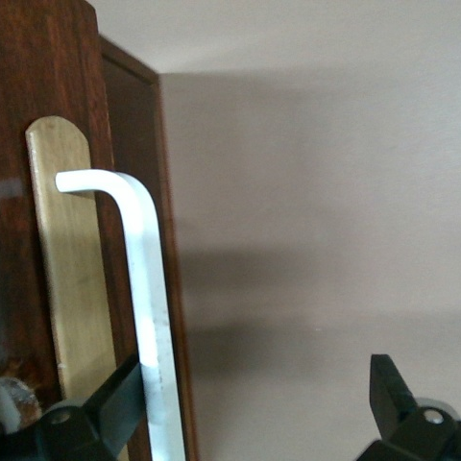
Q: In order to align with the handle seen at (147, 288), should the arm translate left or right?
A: left
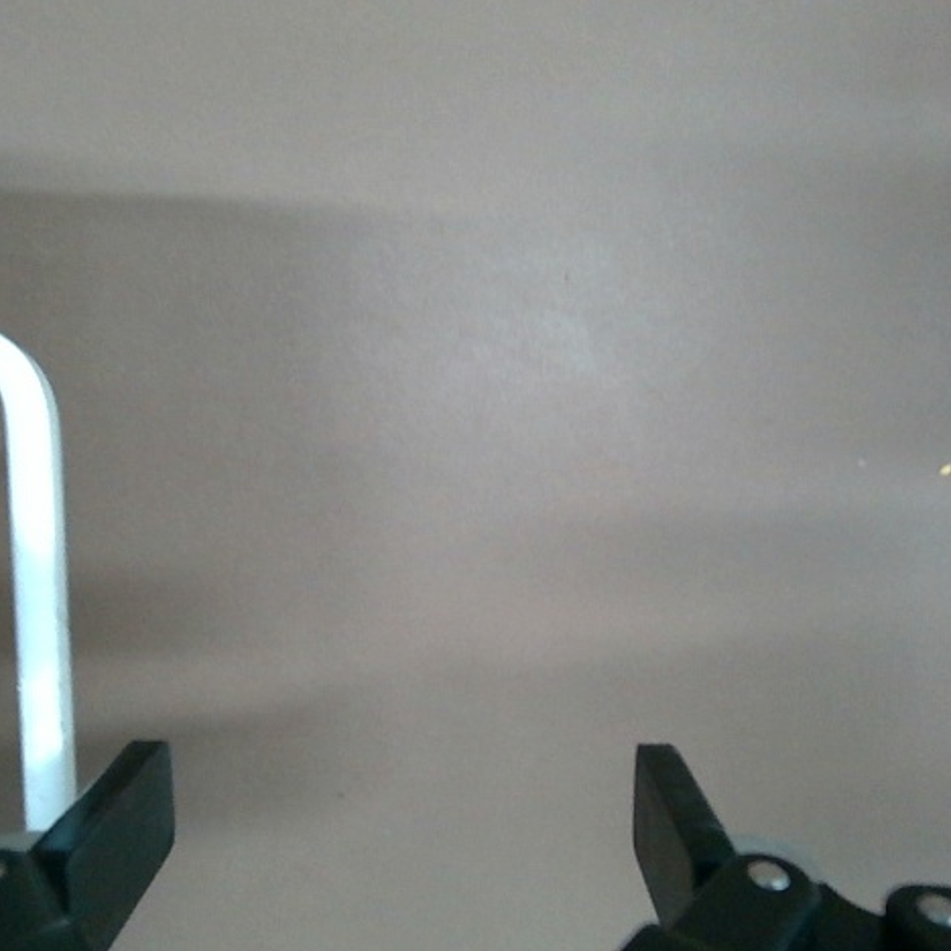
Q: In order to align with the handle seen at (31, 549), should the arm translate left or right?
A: left
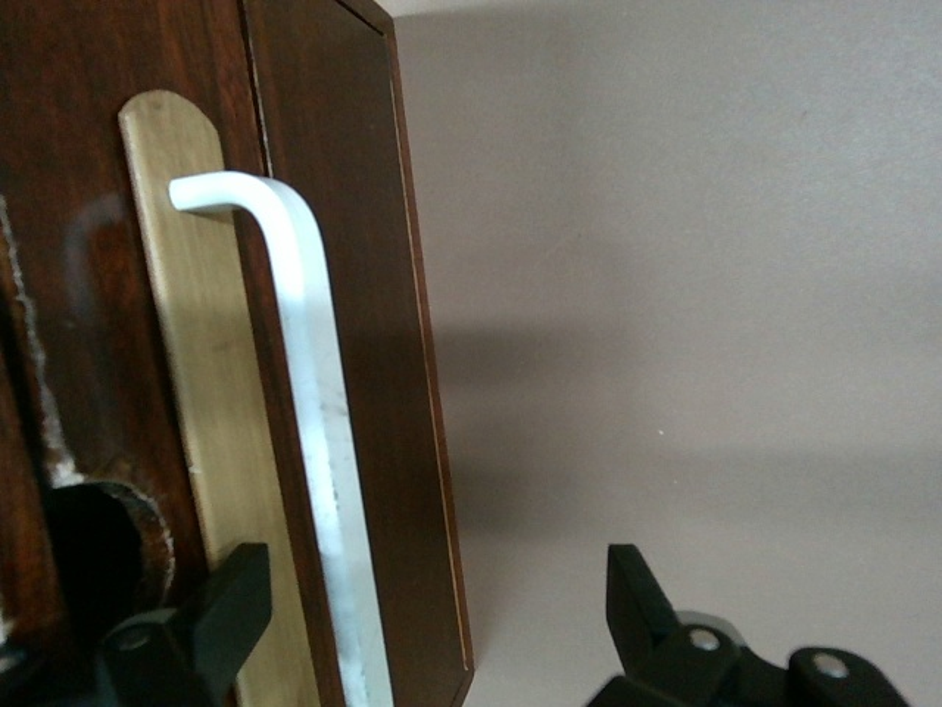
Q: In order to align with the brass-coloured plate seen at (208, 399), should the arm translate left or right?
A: left
